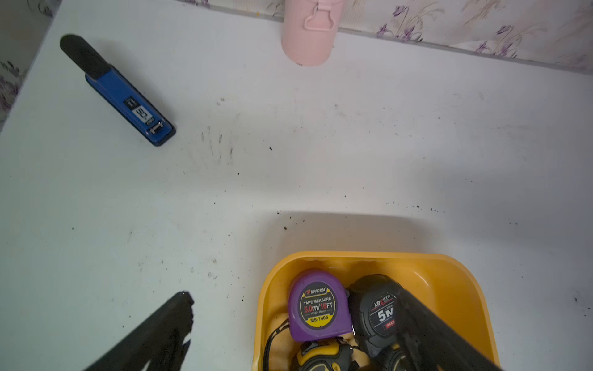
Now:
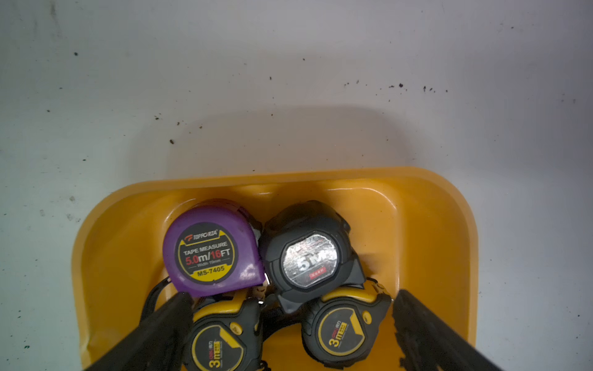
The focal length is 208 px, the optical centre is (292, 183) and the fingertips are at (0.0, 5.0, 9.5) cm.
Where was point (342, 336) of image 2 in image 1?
out of view
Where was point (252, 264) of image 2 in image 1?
[345, 316]
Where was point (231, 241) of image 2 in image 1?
[333, 296]
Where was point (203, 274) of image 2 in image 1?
[314, 321]
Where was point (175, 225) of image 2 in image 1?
[300, 282]
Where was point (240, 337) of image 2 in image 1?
out of view
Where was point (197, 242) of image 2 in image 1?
[312, 296]
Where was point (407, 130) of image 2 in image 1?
[426, 233]
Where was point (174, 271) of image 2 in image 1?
[296, 317]
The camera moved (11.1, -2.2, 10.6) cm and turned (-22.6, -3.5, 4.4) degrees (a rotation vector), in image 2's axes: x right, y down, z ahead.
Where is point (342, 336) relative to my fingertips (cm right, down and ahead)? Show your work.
In image 1: out of view, so can't triangulate
Depth by eye: about 15.8 cm
Right of the camera: about 3.8 cm
Down from the camera: about 10.9 cm
From the fingertips = (right, down, depth) - fingertips = (3.8, 10.9, 15.8) - (0.0, 5.0, 9.5) = (3.8, 5.9, 6.3) cm
If I closed now, would that point be between the fingertips? no
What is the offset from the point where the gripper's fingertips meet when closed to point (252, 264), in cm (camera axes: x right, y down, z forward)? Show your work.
In image 1: (345, 316)
Lens distortion: small
With the camera's turn undone = (345, 316) rotated by (22.6, 3.5, -4.4) degrees = (356, 217)
Disparity in x = 356 - 252 = 104 px
Pixels from centre = 356 - 292 = 64 px
Depth = (focal length * move right - pixels from centre * move ahead) / disparity = (208 * 11.1 - 64 * 10.6) / 104 = (2308.8 - 678.4) / 104 = 1630.4 / 104 = 15.7 cm
Right of the camera: about -3.1 cm
Down from the camera: about 5.7 cm
From the fingertips = (right, down, depth) - fingertips = (-3.1, 5.7, 15.7) - (0.0, 5.0, 9.5) = (-3.1, 0.7, 6.2) cm
If I closed now, would that point be between the fingertips? no
